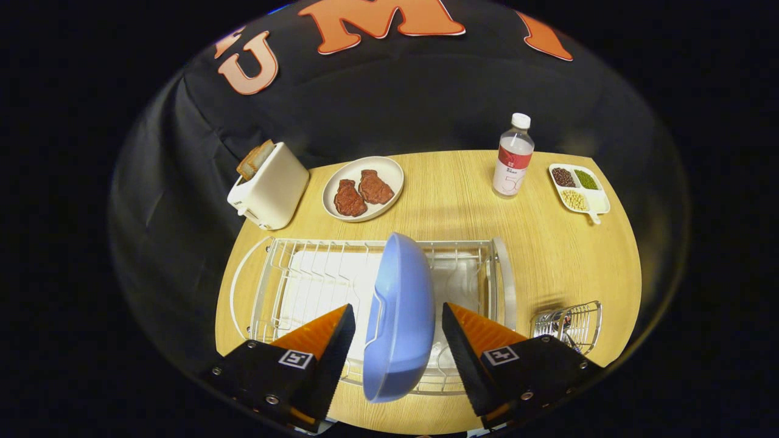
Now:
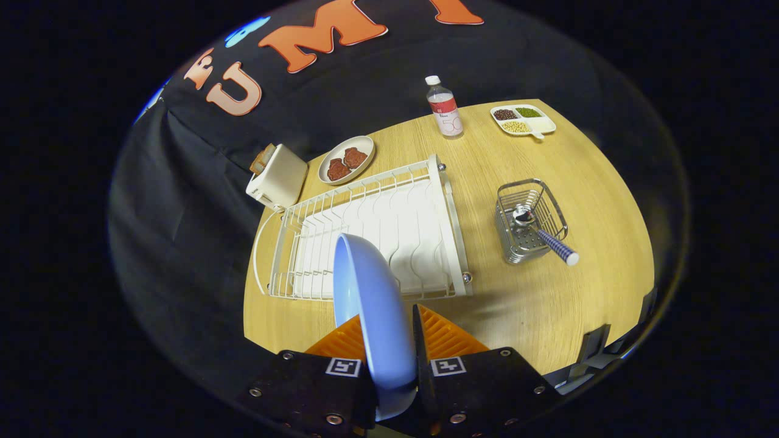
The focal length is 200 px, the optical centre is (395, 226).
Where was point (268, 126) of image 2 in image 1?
[273, 114]
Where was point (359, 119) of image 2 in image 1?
[387, 132]
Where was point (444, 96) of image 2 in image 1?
[524, 147]
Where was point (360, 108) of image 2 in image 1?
[394, 119]
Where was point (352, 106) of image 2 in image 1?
[386, 113]
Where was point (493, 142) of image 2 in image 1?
[548, 216]
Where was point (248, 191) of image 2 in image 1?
[231, 200]
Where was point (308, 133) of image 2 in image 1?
[318, 131]
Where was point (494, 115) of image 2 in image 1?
[553, 176]
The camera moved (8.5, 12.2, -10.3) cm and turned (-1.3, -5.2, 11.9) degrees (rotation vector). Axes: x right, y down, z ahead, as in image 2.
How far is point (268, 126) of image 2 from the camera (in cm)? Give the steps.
Match in image 1: (273, 114)
Lens distortion: too large to triangulate
Depth ≈ 56.5 cm
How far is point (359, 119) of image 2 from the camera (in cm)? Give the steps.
Match in image 1: (387, 132)
Lens distortion: too large to triangulate
Depth ≈ 57.7 cm
